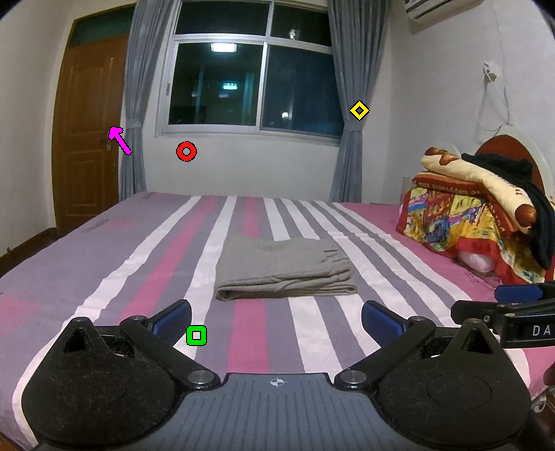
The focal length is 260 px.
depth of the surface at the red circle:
2.1 m
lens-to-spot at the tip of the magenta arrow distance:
1.8 m
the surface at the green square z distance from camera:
0.4 m
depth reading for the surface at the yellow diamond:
2.1 m
